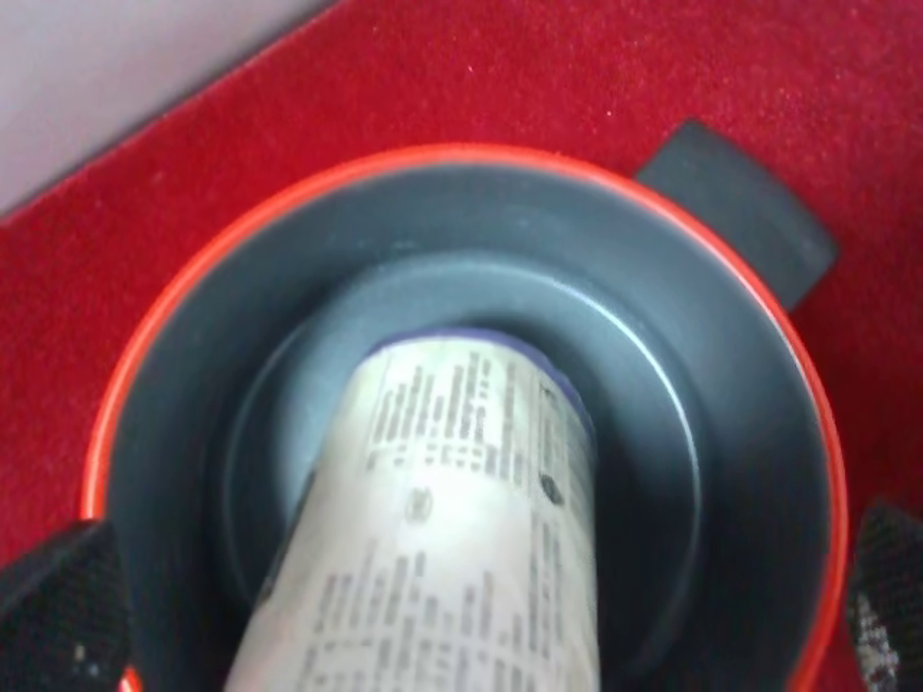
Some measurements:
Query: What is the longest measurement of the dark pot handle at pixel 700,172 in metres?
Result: 0.042
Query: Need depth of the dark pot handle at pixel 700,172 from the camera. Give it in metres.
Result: 0.182
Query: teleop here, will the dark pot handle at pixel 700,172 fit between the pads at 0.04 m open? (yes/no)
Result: Yes.
